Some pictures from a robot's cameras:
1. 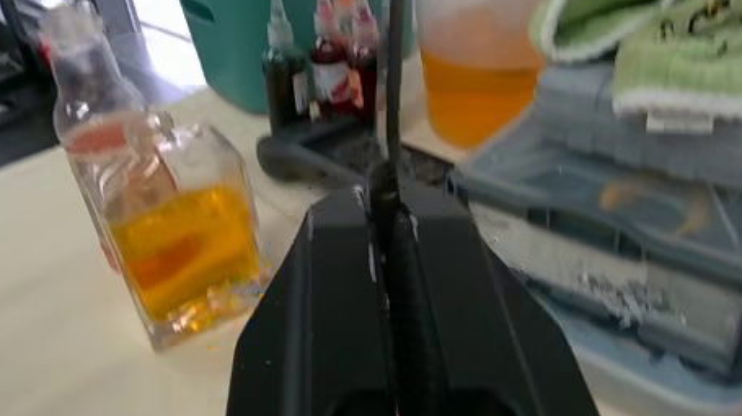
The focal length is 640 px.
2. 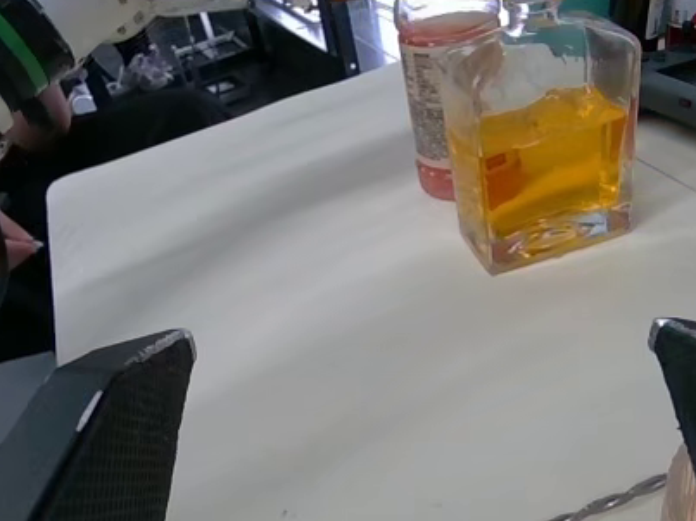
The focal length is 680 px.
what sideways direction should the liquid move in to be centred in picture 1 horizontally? right
